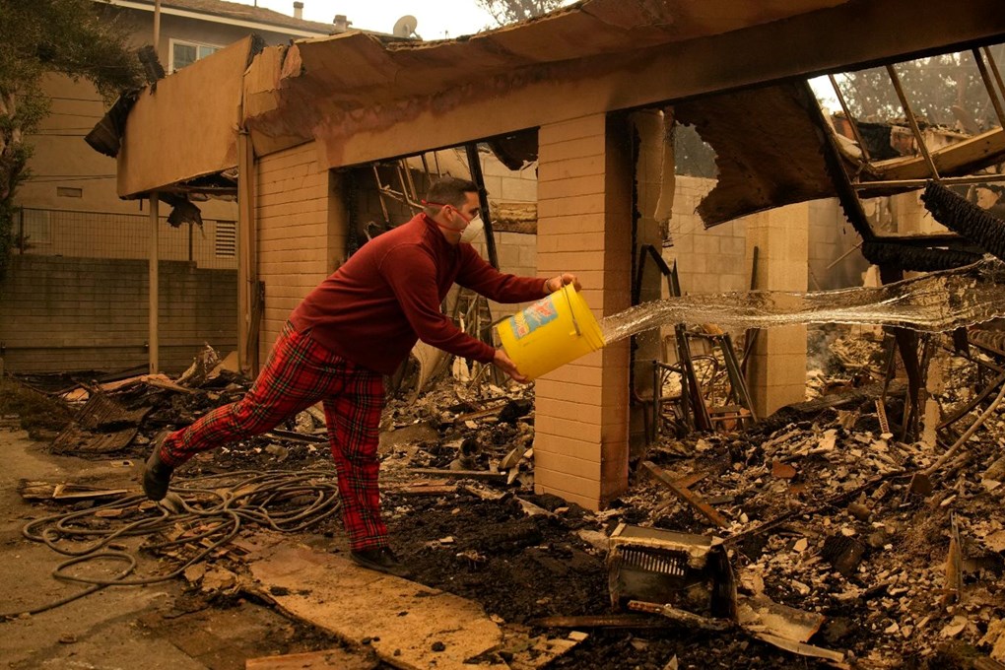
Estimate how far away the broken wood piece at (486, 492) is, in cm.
531.6
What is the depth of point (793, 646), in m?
2.971
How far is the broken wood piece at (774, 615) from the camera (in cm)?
323.0
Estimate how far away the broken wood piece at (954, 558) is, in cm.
331.4
